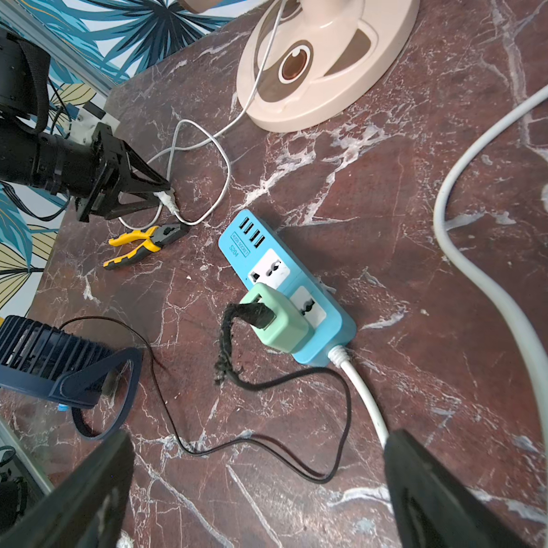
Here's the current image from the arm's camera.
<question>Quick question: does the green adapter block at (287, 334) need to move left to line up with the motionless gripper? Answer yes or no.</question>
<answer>Yes</answer>
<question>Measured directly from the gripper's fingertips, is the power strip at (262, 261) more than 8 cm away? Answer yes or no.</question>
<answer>Yes</answer>
